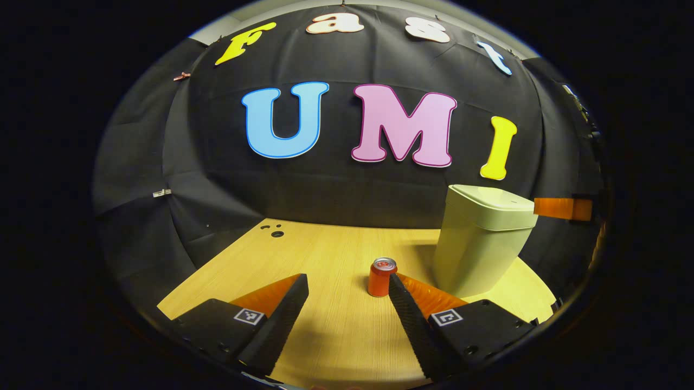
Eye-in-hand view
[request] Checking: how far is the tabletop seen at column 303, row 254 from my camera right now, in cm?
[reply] 54.2
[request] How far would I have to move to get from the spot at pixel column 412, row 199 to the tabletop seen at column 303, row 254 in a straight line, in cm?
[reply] 44.8
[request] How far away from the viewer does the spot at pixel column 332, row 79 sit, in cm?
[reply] 45.5
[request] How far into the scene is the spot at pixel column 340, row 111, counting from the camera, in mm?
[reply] 509
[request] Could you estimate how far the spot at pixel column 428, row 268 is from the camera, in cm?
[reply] 45.9
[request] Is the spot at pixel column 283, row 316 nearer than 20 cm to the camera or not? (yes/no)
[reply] Yes.
